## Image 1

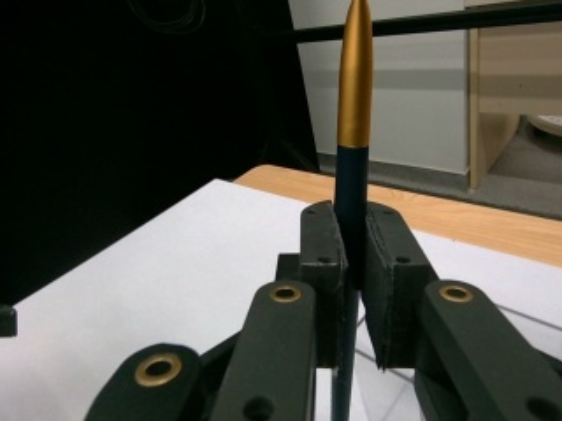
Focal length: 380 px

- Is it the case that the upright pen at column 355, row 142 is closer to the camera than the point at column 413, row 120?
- yep
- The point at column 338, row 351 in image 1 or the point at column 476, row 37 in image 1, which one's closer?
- the point at column 338, row 351 in image 1
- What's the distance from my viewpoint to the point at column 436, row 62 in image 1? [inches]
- 49.9 in
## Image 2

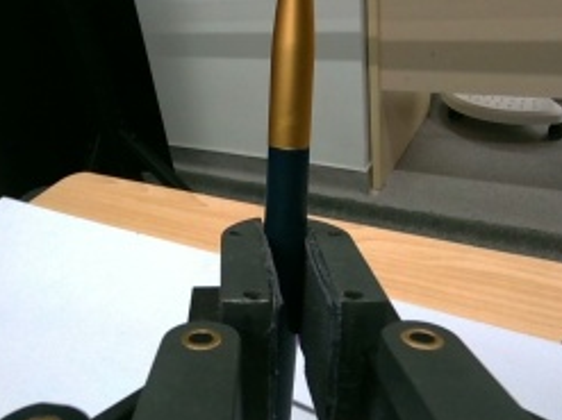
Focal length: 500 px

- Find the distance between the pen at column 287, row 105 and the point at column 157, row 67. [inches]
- 61.7 in
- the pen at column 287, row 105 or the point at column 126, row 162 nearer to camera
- the pen at column 287, row 105
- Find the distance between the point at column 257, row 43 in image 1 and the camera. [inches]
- 52.3 in
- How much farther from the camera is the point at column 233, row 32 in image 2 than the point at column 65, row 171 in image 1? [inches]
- 14.5 in
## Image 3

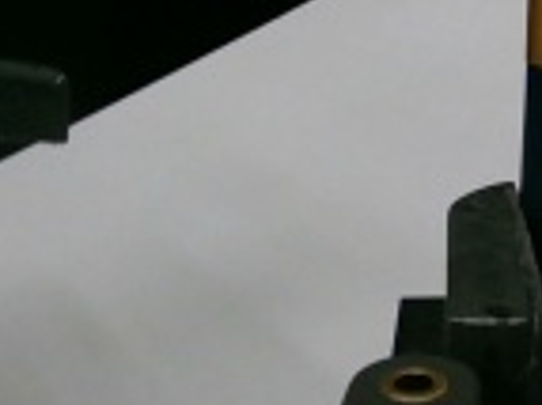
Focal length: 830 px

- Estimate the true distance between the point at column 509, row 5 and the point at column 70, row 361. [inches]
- 12.6 in
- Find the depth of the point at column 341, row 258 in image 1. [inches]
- 3.1 in
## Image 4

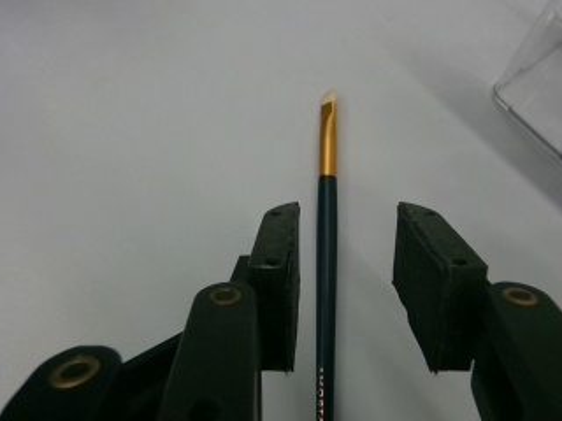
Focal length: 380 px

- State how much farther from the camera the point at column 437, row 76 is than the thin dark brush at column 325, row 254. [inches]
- 0.9 in
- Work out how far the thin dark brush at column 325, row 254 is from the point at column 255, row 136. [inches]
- 2.4 in
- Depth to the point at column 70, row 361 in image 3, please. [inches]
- 14.1 in
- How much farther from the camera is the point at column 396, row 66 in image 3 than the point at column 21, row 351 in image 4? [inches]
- 12.9 in
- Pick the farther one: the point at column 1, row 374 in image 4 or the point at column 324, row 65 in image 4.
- the point at column 324, row 65 in image 4
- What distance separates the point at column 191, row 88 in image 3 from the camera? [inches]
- 20.8 in
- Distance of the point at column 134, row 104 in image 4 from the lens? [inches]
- 7.1 in
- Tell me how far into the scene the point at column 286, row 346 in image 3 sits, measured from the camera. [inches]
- 12.7 in
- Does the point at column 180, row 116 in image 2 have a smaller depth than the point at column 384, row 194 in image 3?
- nope
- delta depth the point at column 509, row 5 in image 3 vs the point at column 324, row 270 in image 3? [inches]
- 5.6 in
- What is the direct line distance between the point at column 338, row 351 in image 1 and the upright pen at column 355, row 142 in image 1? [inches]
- 1.9 in
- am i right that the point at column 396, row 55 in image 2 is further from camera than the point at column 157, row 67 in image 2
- nope
